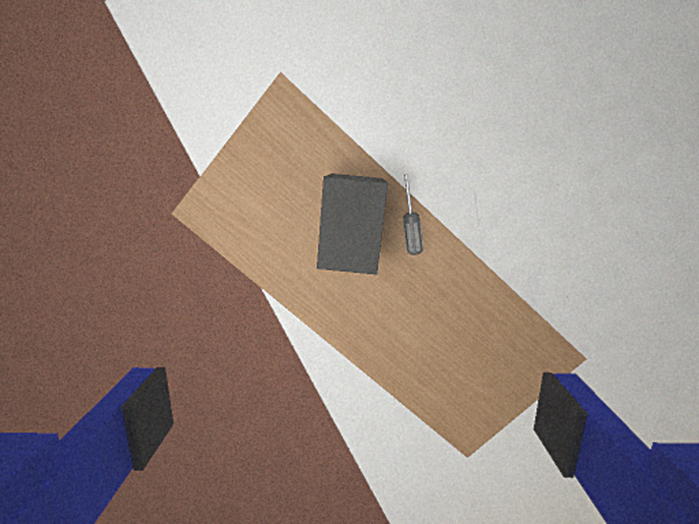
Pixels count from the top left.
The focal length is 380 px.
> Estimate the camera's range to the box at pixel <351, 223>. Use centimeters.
about 35.4 cm
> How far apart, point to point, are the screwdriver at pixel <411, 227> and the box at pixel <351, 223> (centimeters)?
about 10.3 cm
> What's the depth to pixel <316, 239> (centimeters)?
about 45.8 cm
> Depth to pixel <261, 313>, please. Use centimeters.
about 115.6 cm
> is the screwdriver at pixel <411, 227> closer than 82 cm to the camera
yes
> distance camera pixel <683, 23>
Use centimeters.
about 39.0 cm
